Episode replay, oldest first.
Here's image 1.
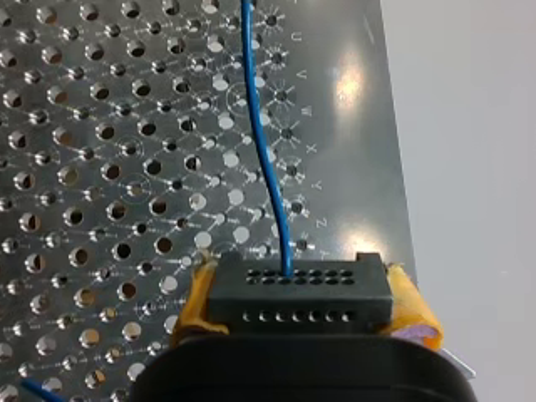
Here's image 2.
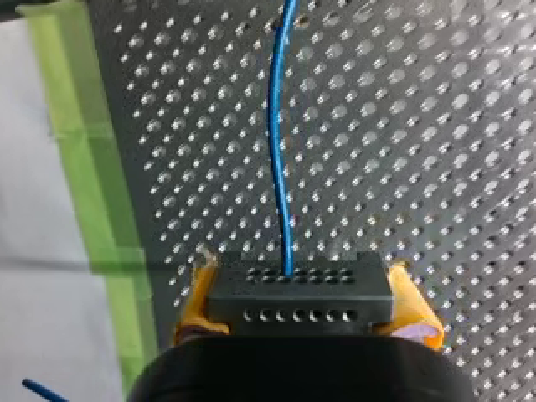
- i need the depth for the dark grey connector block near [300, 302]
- About 0.109 meters
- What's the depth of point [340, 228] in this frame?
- About 0.375 meters
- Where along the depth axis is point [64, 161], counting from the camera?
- About 0.414 meters
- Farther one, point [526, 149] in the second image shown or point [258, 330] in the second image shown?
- Point [526, 149] in the second image shown
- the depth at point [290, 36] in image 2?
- About 0.341 meters
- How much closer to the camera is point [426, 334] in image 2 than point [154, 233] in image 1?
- 0.145 meters
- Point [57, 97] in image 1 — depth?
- About 0.254 meters
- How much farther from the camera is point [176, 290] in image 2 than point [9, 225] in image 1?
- 0.179 meters
